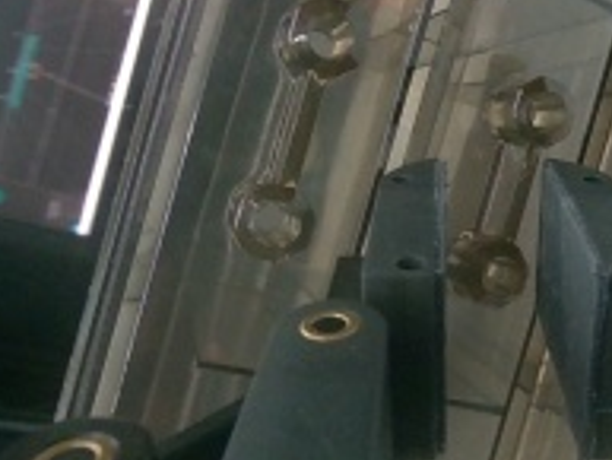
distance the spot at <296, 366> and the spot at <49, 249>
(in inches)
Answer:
57.0
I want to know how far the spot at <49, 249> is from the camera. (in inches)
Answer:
56.5
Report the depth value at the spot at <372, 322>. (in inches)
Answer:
3.0
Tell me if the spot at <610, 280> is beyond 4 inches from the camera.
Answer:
nope
